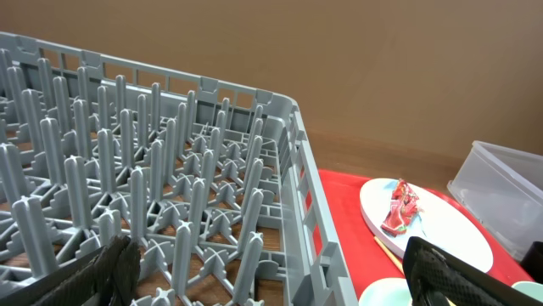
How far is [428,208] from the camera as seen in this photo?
446mm

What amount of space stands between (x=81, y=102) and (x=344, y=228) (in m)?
0.36

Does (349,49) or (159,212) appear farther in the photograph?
(349,49)

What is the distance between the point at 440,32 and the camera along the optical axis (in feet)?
1.82

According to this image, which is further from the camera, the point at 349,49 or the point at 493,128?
the point at 493,128

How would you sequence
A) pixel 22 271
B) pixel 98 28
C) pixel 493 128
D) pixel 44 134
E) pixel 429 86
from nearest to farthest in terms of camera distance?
pixel 22 271, pixel 44 134, pixel 98 28, pixel 429 86, pixel 493 128

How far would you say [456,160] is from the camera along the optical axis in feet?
2.27

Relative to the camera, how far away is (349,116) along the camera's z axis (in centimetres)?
63.9

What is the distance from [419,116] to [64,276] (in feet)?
2.35

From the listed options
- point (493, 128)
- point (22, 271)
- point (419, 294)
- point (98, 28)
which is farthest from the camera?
point (493, 128)

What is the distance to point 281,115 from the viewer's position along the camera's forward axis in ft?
1.59

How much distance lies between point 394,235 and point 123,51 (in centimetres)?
58.0

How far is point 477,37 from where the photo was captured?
56.4cm

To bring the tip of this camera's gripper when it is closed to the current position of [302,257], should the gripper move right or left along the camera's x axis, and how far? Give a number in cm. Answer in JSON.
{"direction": "right", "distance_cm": 2.8}

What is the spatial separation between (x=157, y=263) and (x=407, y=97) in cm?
60.2

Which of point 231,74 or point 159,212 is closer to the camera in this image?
point 159,212

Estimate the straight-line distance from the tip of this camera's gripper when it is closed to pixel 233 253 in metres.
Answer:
0.20

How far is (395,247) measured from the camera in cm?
34.2

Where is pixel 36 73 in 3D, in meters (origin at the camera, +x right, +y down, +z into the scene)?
(-0.361, -0.123, 0.416)

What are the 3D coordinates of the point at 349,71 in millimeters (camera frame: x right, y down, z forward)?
(166, -175, 587)

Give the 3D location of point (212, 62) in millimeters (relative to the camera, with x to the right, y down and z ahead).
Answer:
(-122, -186, 561)

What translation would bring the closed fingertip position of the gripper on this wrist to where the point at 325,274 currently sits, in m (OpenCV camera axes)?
(0.042, 0.059, 0.117)

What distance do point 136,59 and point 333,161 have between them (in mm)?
441

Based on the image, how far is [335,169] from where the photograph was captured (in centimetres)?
50.7

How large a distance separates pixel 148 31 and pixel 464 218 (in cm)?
64.3

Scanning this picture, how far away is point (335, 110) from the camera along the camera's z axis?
629 millimetres

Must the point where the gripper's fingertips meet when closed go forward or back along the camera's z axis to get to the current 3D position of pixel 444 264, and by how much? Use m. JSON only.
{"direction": "back", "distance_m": 0.022}
